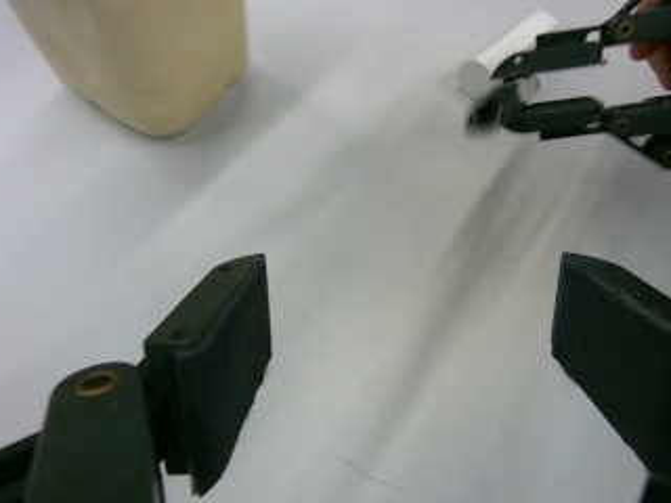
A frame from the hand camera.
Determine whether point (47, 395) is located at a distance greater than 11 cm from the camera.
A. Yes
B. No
A
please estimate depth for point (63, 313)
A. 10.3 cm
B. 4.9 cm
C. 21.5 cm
C
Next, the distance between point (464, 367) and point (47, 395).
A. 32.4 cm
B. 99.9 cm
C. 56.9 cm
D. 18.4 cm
D
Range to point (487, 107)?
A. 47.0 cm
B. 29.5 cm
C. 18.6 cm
C
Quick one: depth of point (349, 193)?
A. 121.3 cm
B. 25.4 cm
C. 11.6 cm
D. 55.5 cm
B
